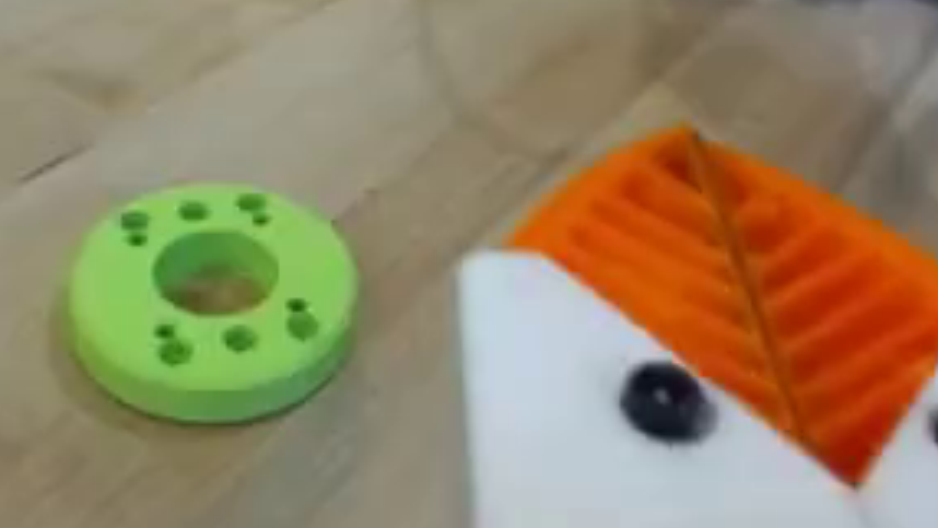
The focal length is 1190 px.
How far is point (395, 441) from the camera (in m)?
0.351
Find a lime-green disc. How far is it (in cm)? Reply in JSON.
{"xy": [208, 300], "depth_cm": 38.1}
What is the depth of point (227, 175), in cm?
43.8
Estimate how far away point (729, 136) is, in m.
0.497
